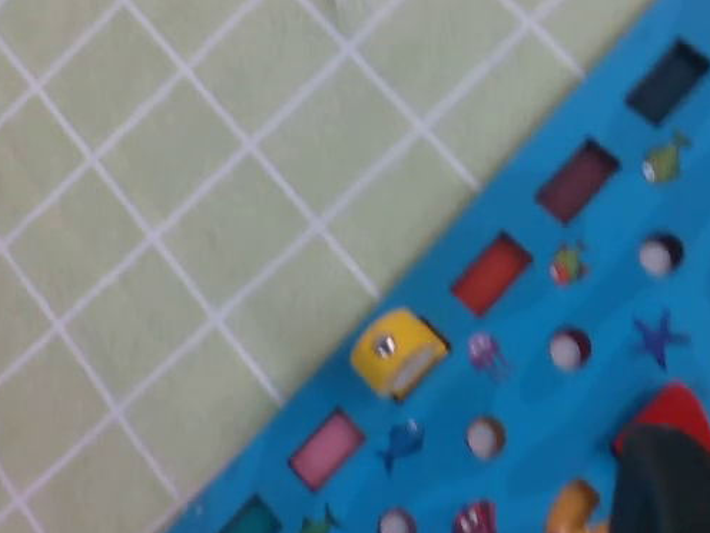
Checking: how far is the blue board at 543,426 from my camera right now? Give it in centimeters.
about 26.0 centimeters
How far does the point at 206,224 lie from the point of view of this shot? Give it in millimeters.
about 304 millimeters
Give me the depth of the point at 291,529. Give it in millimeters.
about 279 millimeters
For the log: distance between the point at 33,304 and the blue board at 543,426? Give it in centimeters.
about 18.5 centimeters
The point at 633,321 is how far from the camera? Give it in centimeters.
about 25.6 centimeters
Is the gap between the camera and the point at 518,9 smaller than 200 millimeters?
no
